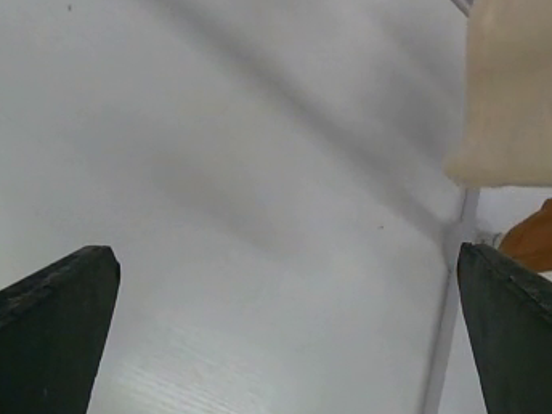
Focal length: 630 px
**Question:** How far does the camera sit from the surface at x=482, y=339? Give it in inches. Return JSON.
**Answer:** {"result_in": 5.2}

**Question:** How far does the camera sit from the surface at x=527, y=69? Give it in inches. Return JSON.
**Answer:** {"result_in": 13.9}

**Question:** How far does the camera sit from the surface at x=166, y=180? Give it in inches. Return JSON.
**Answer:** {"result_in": 18.0}

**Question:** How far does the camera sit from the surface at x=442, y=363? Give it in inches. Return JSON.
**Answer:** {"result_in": 21.9}

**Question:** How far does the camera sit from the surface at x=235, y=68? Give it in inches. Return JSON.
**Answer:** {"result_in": 19.9}

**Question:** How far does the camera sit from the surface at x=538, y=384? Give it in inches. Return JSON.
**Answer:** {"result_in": 3.9}

